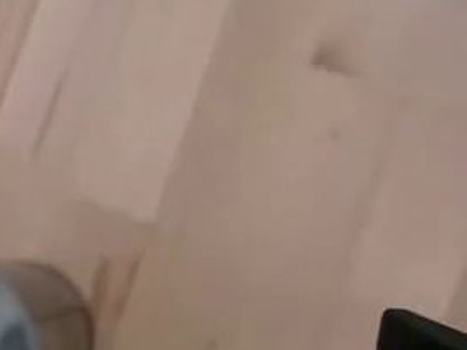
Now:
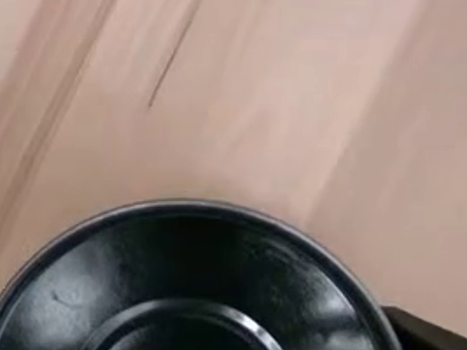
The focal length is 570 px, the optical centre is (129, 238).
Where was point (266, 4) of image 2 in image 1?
[108, 71]
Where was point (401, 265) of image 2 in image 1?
[224, 237]
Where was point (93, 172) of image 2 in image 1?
[4, 199]
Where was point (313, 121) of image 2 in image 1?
[149, 145]
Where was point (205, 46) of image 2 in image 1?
[70, 104]
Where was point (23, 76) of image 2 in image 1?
out of view
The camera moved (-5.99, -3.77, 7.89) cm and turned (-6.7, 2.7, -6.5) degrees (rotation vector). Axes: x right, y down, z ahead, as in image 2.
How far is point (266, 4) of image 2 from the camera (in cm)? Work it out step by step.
In image 1: (108, 71)
Lens distortion: small
Corrected for the turn = (108, 71) rotated by (6.7, -2.7, 6.5) degrees = (103, -8)
Disparity in x = 103 - 266 = -163 px
Pixels from centre = 103 - 129 = -26 px
Depth = (focal length * move right - pixels from centre * move ahead) / disparity = (570 * (-5.99) - (-26) * 7.89) / (-163) = (-3414.3 - (-205.14)) / (-163) = -3209.16 / (-163) = 19.7 cm
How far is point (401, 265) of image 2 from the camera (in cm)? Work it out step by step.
In image 1: (224, 237)
Lens distortion: small
Corrected for the turn = (224, 237) rotated by (6.7, -2.7, 6.5) degrees = (200, 180)
Disparity in x = 200 - 401 = -201 px
Pixels from centre = 200 - 129 = 71 px
Depth = (focal length * move right - pixels from centre * move ahead) / disparity = (570 * (-5.99) - 71 * 7.89) / (-201) = (-3414.3 - 560.19) / (-201) = -3974.49 / (-201) = 19.8 cm
